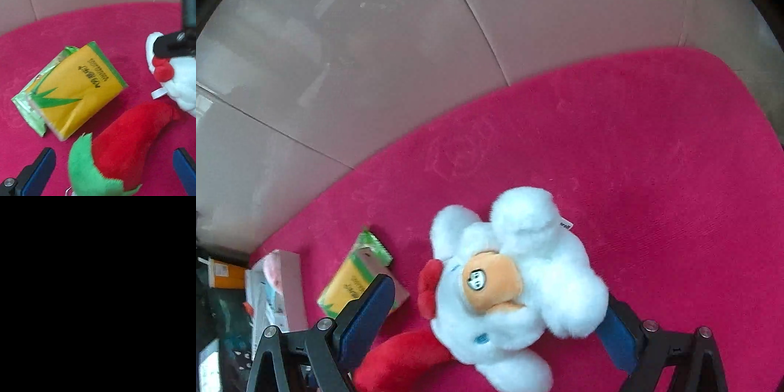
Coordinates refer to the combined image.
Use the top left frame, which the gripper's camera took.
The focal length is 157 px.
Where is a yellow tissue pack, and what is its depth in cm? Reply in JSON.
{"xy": [77, 89], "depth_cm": 11.0}
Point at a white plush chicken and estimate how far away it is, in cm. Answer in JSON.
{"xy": [192, 84], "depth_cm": 12.2}
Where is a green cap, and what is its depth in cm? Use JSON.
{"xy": [94, 179], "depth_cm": 8.0}
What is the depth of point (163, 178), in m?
0.126
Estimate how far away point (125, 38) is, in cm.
17.5
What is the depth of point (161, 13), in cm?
20.3
